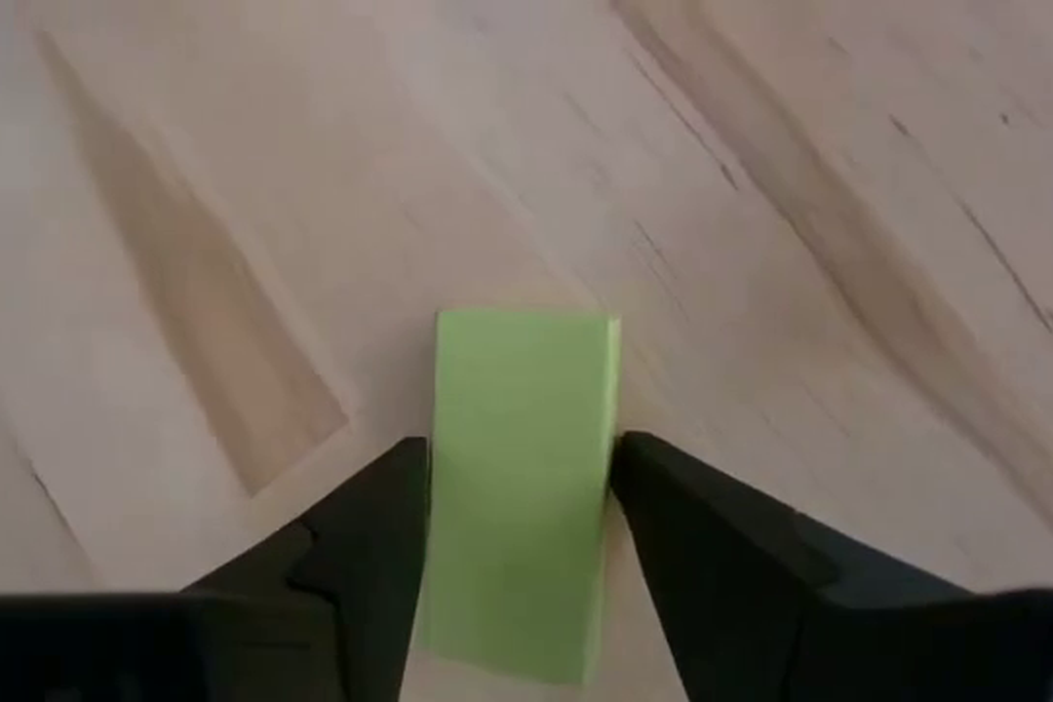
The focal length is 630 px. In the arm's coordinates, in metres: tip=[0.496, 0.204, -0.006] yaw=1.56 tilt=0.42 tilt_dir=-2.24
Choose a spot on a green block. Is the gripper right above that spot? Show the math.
Green block: pixel (525, 361)
Spot straight below the gripper: (538, 460)
Gap right in the image: about 0.003 m
Gap up in the image: about 0.019 m
Image right, in the arm's axes = (cos(yaw), sin(yaw)) = (cos(1.56), sin(1.56)) = (0.011, 1.000)
Image up, in the arm's axes = (-sin(yaw), cos(yaw)) = (-1.000, 0.011)
Move = gap right * image right + gap up * image up = 0.003 * (0.011, 1.000) + 0.019 * (-1.000, 0.011) = (-0.019, 0.003) m
New position = tip + move = (0.496, 0.204) + (-0.019, 0.003) = (0.477, 0.207) m
Length of the move = sqrt((-0.019)^2 + 0.003^2) = 0.019 m
Lined up (within 0.02 m)? 0.019 < 0.02, so yes
